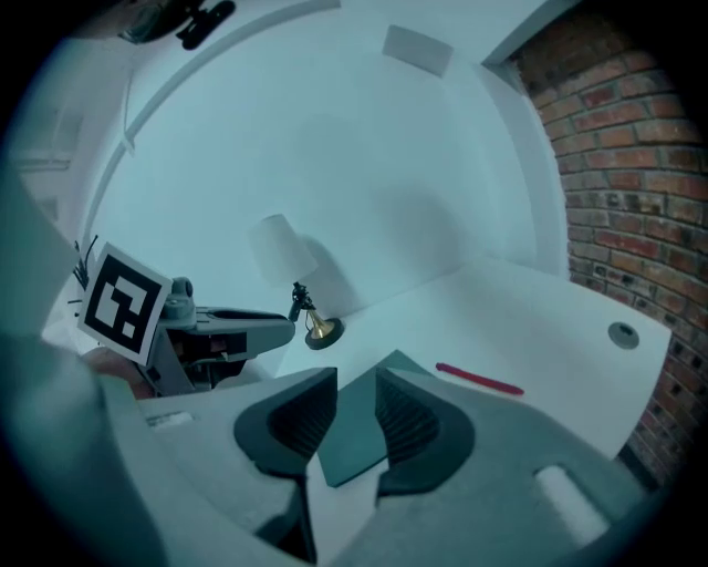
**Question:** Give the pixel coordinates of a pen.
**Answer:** (479, 381)

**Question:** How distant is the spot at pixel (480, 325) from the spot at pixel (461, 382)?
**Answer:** 15 cm

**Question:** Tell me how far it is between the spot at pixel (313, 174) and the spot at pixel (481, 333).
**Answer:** 62 cm

